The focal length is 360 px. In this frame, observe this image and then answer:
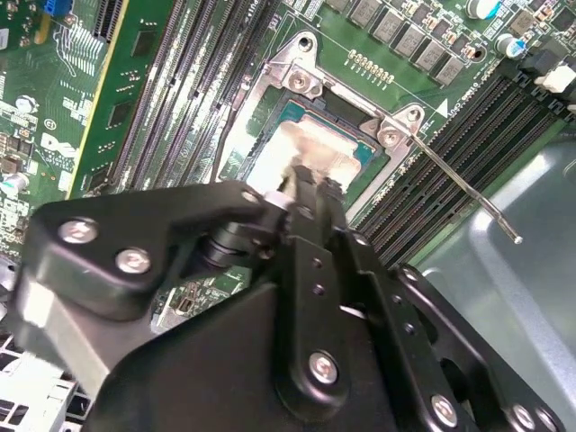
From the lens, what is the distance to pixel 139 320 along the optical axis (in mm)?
67

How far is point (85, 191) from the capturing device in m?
0.153

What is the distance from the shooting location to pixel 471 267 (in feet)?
0.573

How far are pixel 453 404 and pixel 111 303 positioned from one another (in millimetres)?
67

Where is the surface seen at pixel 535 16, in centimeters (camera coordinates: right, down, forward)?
(9.4, -7.5, 13.3)

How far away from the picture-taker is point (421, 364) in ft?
0.246

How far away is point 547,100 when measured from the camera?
0.138 metres

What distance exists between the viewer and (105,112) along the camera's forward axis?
130 mm

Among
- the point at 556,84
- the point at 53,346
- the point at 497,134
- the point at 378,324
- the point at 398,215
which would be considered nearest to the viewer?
the point at 53,346

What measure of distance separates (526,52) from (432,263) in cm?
11.0

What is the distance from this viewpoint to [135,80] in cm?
13.6

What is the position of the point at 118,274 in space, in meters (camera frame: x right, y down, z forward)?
(-0.029, 0.010, 0.062)

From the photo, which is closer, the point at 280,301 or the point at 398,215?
the point at 280,301

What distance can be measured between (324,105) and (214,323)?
111 mm

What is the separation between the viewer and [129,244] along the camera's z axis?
7.0 cm

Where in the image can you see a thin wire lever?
[459,184]

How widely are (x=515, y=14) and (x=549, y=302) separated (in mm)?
111

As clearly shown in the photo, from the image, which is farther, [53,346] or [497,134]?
[497,134]
